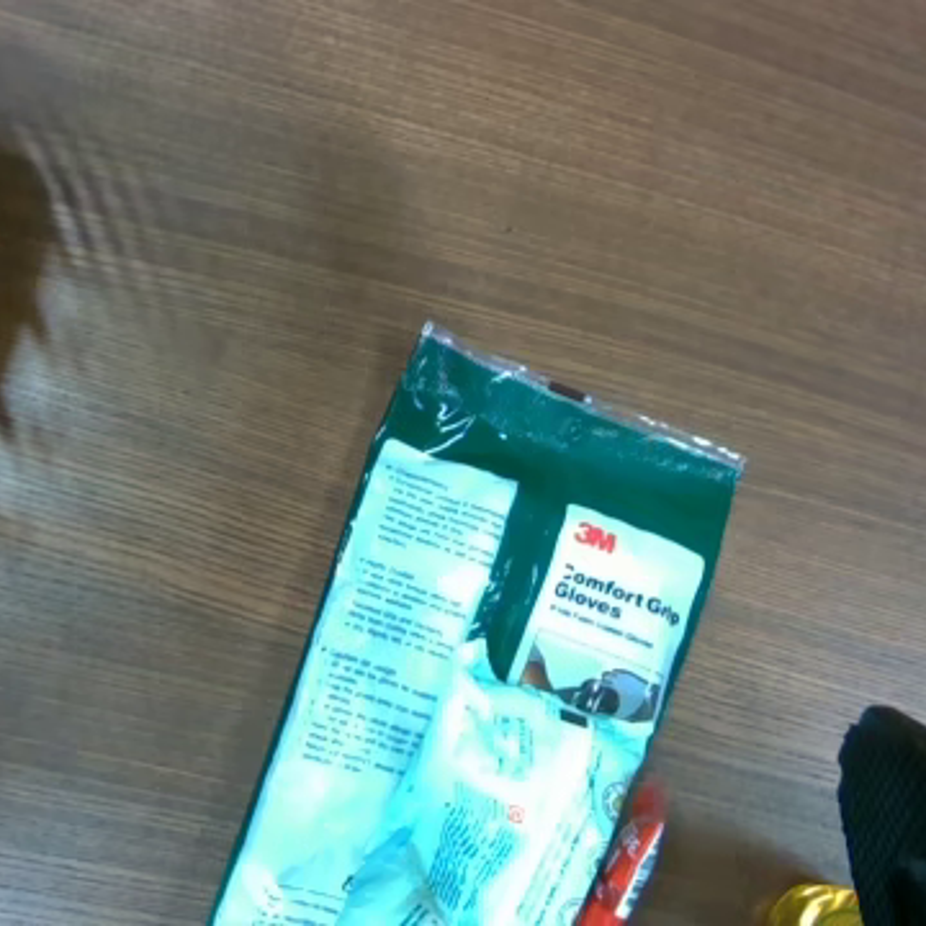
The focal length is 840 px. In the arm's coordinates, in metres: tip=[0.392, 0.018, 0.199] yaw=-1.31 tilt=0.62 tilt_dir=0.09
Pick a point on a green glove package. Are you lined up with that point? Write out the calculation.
Green glove package: at (528, 549)
Going straight down, the gripper lands at: (334, 645)
Error right in the picture ≈ 0.069 m
Error up in the picture ≈ 0.034 m
Picture right, in the arm's axes = (cos(yaw), sin(yaw)) = (cos(-1.31), sin(-1.31)) = (0.258, -0.966)
Picture up, in the arm's axes = (-sin(yaw), cos(yaw)) = (0.966, 0.258)
Move = error right * picture right + error up * picture up = 0.069 * (0.258, -0.966) + 0.034 * (0.966, 0.258) = (0.051, -0.058) m
Target = tip + move = (0.392, 0.018) + (0.051, -0.058) = (0.443, -0.040) m
Distance to move = sqrt(0.051^2 + (-0.058)^2) = 0.077 m
Lined up (within 0.02 m)? 0.077 >= 0.02, so no
